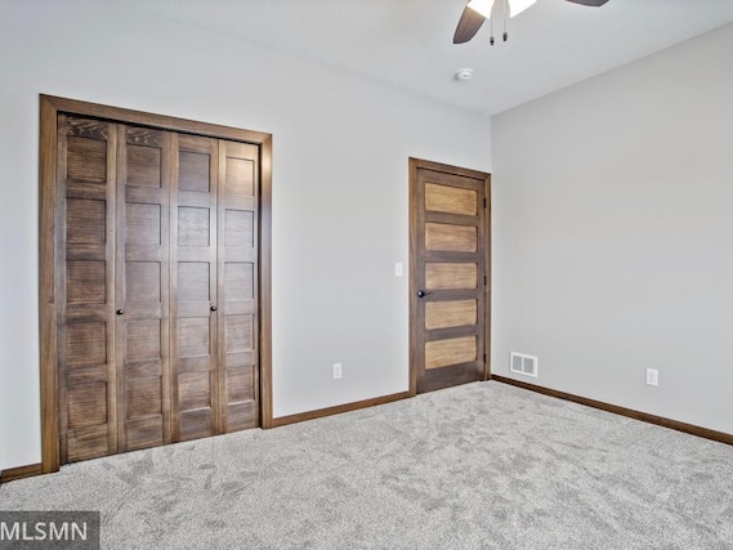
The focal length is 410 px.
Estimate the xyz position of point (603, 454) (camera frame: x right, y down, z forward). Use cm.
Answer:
(146, 110, 250)

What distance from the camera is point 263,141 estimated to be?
2.90 m

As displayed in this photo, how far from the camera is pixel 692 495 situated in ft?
6.67

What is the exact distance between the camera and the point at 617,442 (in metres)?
2.67

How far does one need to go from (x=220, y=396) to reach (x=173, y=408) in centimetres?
30

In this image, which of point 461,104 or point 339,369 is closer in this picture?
point 339,369

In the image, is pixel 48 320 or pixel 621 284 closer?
pixel 48 320

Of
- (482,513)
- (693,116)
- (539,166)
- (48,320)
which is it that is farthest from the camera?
(539,166)

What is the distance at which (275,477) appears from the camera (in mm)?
2218

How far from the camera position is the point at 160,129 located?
8.51 feet

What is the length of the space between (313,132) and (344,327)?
1554mm

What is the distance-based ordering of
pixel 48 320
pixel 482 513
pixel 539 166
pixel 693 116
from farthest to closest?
pixel 539 166 → pixel 693 116 → pixel 48 320 → pixel 482 513

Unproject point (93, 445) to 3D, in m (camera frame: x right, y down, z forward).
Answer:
(-1.62, 1.01, 2.41)

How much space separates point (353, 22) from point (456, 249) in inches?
85.7

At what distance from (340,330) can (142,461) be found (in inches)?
61.4

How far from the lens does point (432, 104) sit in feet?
12.5

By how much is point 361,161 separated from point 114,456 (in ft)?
8.77

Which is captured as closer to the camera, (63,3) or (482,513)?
(482,513)

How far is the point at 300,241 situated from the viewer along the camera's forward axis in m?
3.06

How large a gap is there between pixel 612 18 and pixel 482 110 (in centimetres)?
157

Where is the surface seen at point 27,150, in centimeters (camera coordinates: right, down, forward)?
(-185, -68, 222)

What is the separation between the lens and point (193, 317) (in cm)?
270

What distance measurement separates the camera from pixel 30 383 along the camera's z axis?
87.8 inches
